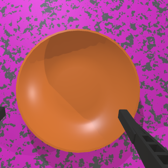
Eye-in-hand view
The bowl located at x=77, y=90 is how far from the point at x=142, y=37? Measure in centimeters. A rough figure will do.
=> 15
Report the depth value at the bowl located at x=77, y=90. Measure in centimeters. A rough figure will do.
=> 23
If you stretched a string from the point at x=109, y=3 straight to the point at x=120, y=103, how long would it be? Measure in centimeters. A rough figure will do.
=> 19
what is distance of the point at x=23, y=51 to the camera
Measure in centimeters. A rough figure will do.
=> 24
